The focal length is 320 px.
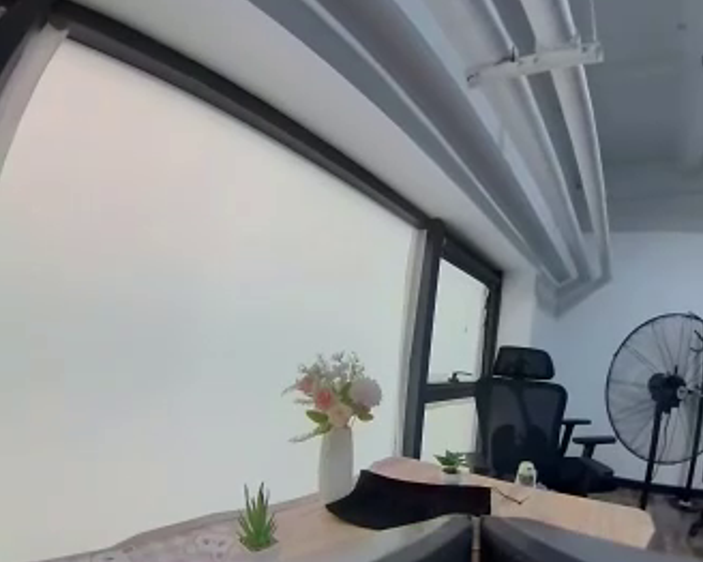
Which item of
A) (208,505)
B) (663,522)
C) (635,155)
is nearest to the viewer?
(208,505)

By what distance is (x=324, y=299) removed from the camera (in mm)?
1284

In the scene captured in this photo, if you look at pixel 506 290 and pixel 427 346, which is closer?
pixel 427 346

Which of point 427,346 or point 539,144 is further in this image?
point 427,346

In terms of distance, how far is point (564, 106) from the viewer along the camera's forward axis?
3.146 feet

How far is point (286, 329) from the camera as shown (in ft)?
3.800

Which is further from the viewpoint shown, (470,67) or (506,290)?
(506,290)

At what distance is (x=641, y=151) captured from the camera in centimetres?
240.9

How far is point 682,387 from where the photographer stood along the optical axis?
0.960 meters

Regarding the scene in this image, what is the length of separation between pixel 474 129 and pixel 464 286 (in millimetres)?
999

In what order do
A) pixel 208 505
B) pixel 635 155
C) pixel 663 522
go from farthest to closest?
1. pixel 635 155
2. pixel 663 522
3. pixel 208 505

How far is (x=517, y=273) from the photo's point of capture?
2.197 m

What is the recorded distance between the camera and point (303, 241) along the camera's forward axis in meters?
1.237

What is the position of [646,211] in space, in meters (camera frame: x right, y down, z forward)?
(2.767, -0.884, 2.358)

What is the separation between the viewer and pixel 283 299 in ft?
3.817

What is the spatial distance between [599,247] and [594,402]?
57.38 inches

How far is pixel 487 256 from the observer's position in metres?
2.061

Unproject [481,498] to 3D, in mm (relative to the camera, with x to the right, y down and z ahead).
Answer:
(272, 506, 597)

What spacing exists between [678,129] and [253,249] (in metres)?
3.505

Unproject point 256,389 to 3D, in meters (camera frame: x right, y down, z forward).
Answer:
(-0.322, 0.335, 1.059)

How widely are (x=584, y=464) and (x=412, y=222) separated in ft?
4.896

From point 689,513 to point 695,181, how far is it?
323.7 cm

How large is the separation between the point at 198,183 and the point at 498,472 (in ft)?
5.488
